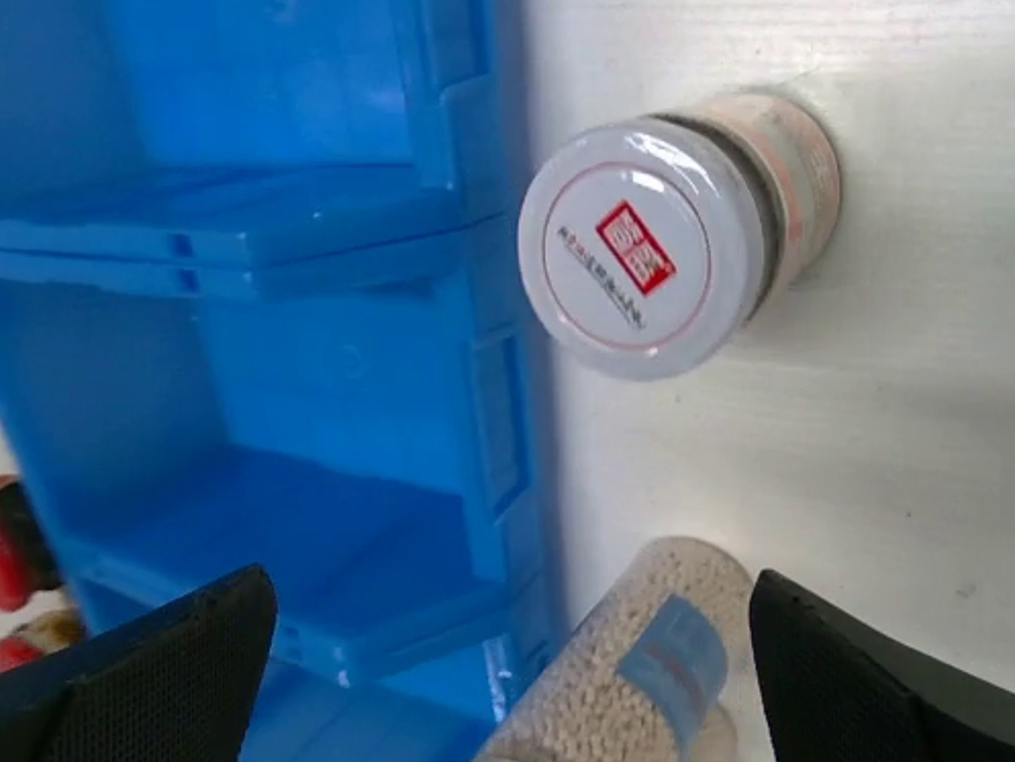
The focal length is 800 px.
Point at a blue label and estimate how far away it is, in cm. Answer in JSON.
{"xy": [677, 662], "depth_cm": 28.2}
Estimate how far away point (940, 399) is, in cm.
26.0
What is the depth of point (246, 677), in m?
0.136
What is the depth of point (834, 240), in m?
0.253
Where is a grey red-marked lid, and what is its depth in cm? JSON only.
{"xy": [646, 268], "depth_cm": 18.9}
